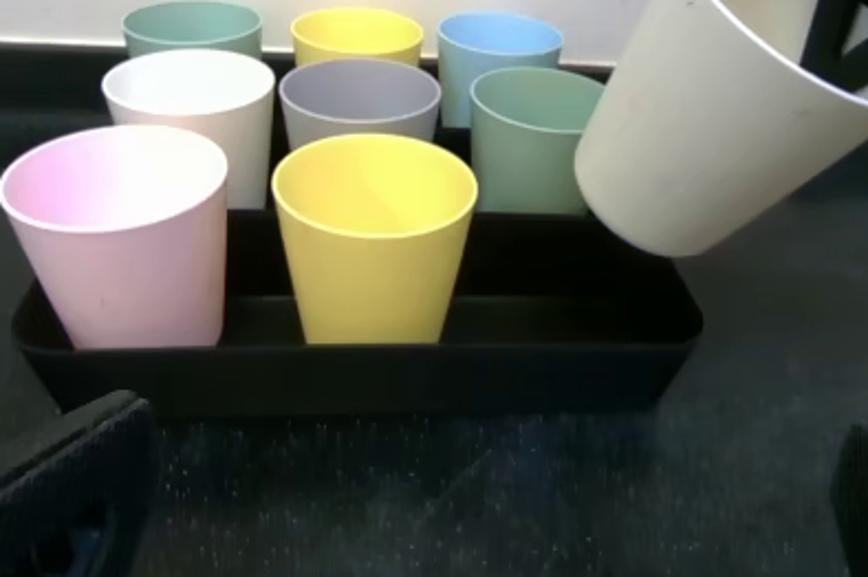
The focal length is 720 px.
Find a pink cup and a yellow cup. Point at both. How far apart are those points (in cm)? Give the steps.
Pink cup: pixel (113, 192), depth ≈ 28.4 cm
Yellow cup: pixel (373, 192), depth ≈ 30.2 cm
Offset across the image ≈ 10.2 cm
Depth offset = 30.2 - 28.4 = 1.8 cm
Distance = √(offset across the image² + depth offset²) = √(10.2² + 1.8²) = 10.4 cm
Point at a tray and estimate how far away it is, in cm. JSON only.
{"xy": [573, 324], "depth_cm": 33.7}
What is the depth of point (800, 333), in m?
0.349
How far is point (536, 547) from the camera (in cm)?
24.3
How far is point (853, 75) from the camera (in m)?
0.198
